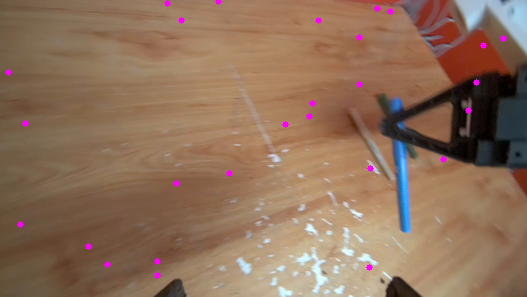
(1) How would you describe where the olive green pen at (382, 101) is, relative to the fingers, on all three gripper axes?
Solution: Right by 0.205 metres, up by 0.023 metres, forward by 0.368 metres
